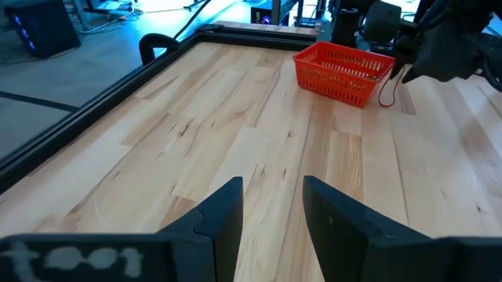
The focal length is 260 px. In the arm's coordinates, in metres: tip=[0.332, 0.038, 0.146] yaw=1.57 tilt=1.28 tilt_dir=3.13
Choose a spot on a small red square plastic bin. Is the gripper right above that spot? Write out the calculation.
Small red square plastic bin: at (340, 82)
Going straight down, the gripper lands: below the image
Offset right in the image ≈ 0.137 m
Offset up in the image ≈ 0.316 m
Image right, in the arm's axes = (cos(yaw), sin(yaw)) = (cos(1.57), sin(1.57)) = (0.001, 1.000)
Image up, in the arm's axes = (-sin(yaw), cos(yaw)) = (-1.000, 0.001)
Move = offset right × image right + offset up × image up = 0.137 × (0.001, 1.000) + 0.316 × (-1.000, 0.001) = (-0.316, 0.137) m
New position = tip + move = (0.332, 0.038) + (-0.316, 0.137) = (0.016, 0.175) m
Length of the move = √((-0.316)² + 0.137²) = 0.344 m
Lined up (within 0.02 m)? 0.344 ≥ 0.02, so no
